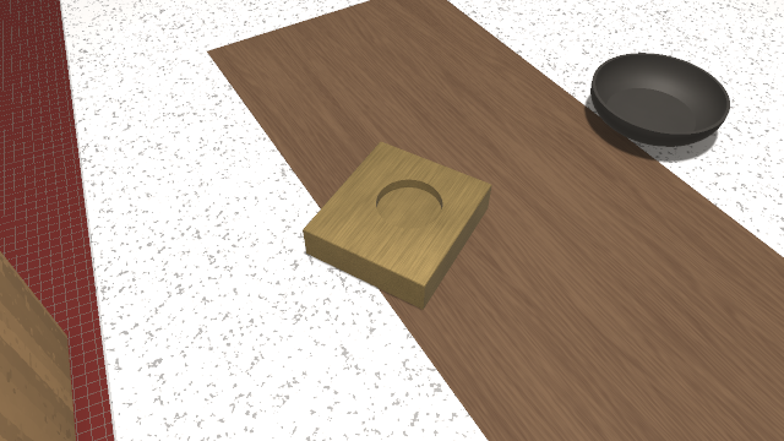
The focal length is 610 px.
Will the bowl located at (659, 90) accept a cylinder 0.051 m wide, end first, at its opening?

yes

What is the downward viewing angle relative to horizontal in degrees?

49°

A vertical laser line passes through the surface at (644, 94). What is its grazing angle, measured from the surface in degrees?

89°

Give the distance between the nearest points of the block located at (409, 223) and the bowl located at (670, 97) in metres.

0.118 m

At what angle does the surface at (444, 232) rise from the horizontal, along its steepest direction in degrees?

0°

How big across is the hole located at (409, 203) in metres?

0.043 m

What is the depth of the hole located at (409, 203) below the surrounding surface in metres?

0.008 m

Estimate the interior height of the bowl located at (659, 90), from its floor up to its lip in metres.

0.023 m

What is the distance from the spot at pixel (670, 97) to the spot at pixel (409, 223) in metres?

0.262 m

